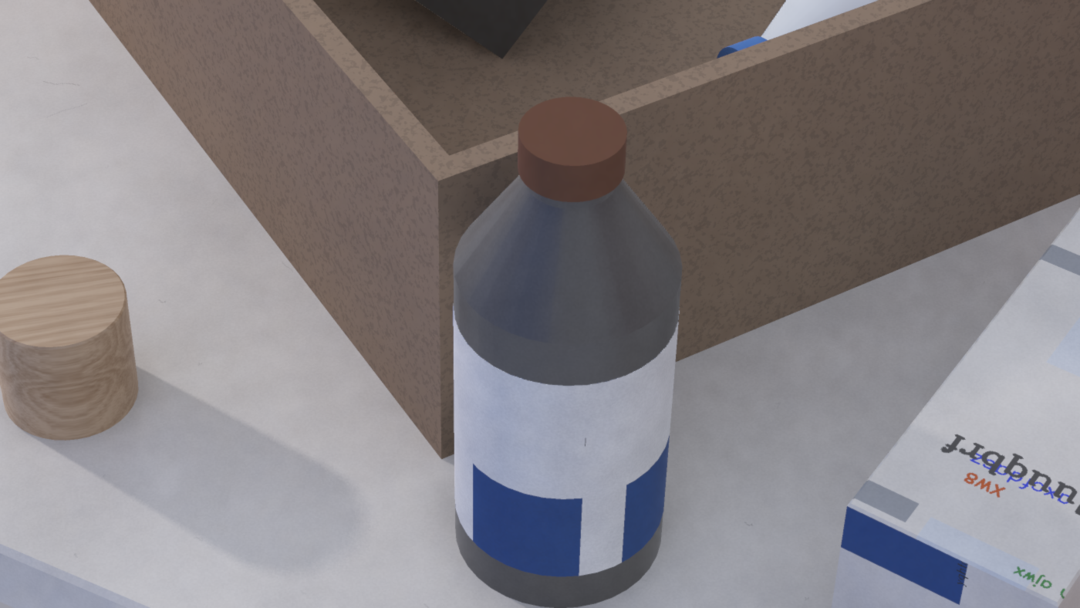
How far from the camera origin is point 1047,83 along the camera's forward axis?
86.8 centimetres

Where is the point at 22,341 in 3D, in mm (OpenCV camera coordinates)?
(-165, 12, 794)

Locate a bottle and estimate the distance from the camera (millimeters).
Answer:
(564, 368), 701 millimeters

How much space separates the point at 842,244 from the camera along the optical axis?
0.86 m

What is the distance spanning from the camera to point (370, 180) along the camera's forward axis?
0.79 metres

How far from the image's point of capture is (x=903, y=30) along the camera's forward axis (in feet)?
2.65

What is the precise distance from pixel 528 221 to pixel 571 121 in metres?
0.03

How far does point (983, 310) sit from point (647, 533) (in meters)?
0.17

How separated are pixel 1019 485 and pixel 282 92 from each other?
280mm

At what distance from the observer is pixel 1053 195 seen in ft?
3.00

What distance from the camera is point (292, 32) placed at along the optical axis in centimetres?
80.1

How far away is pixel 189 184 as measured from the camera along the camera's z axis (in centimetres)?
91.7

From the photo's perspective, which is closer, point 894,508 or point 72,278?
point 894,508

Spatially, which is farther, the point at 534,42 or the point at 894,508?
the point at 534,42

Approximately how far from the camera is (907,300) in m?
0.88

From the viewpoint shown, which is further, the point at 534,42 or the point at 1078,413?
the point at 534,42

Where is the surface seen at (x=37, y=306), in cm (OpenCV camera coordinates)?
(-16.3, 0.1, 80.5)

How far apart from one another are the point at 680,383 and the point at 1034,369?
141mm
